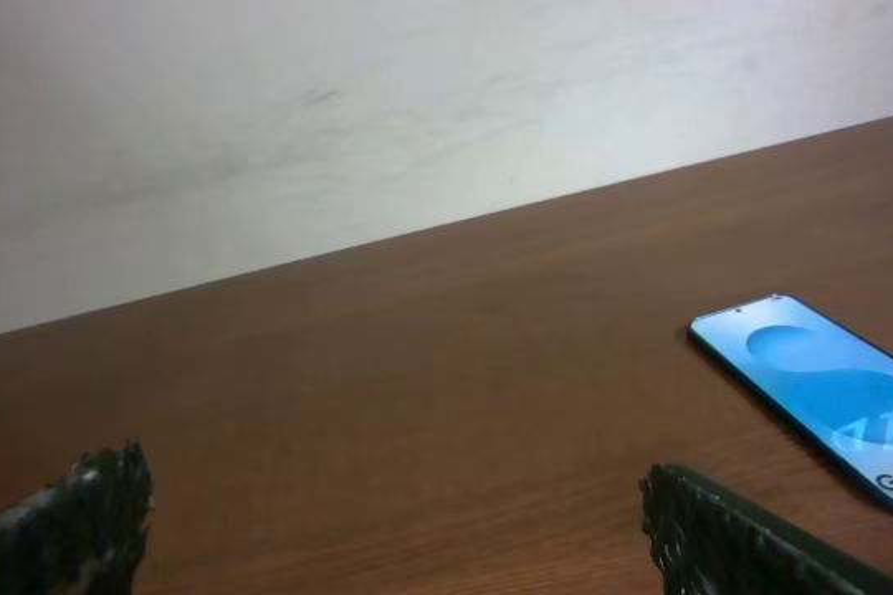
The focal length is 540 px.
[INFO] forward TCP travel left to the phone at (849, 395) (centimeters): 16.3
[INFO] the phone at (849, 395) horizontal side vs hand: right
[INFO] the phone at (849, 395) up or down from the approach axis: down
